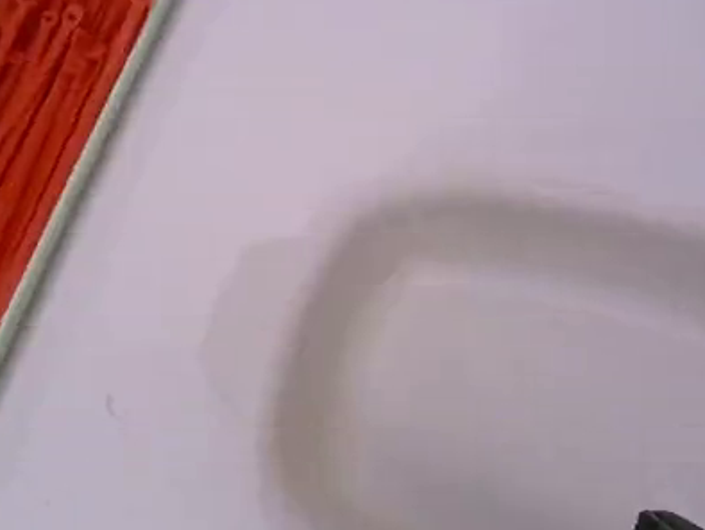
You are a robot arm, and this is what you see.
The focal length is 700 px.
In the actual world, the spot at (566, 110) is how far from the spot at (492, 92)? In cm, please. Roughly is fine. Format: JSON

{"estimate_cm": 3}

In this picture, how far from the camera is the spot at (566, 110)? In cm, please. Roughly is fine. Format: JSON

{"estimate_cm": 31}

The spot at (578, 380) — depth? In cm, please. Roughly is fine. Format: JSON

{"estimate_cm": 26}

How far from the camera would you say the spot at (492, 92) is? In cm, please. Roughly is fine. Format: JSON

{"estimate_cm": 31}

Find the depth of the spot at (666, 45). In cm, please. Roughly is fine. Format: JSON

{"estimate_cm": 31}

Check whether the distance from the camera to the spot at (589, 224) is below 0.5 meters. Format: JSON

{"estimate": true}

